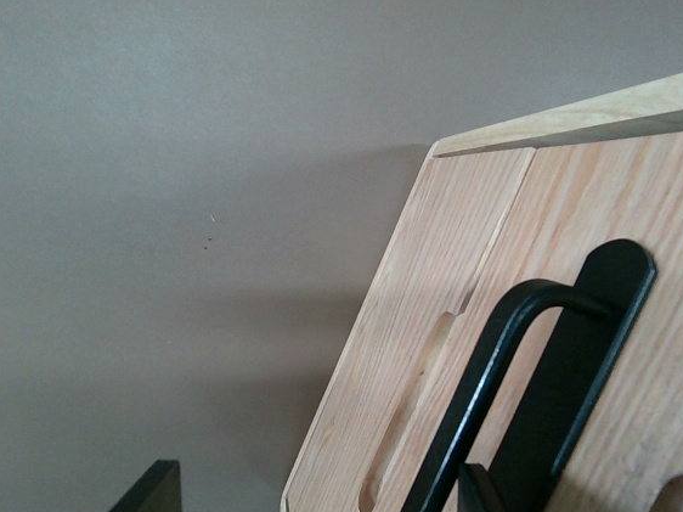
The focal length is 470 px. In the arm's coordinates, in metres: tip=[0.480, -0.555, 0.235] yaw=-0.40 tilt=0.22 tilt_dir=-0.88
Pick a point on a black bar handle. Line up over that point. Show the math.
Black bar handle: at (483, 398)
Spot straight below the gripper: (278, 285)
Gap right in the image ≈ 0.046 m
Gap up in the image ≈ 0.027 m (as if seen from straight overhead; perspective puts the point's pixel below the landing spot)
Image right, in the arm's axes = (cos(yaw), sin(yaw)) = (cos(-0.40), sin(-0.40)) = (0.921, -0.389)
Image up, in the arm's axes = (-sin(yaw), cos(yaw)) = (0.389, 0.921)
Move = gap right × image right + gap up × image up = 0.046 × (0.921, -0.389) + 0.027 × (0.389, 0.921) = (0.053, 0.007) m
Target = tip + move = (0.480, -0.555) + (0.053, 0.007) = (0.533, -0.548) m
Distance to move = √(0.053² + 0.007²) = 0.053 m
Already lined up (within 0.02 m)? 0.053 ≥ 0.02, so no
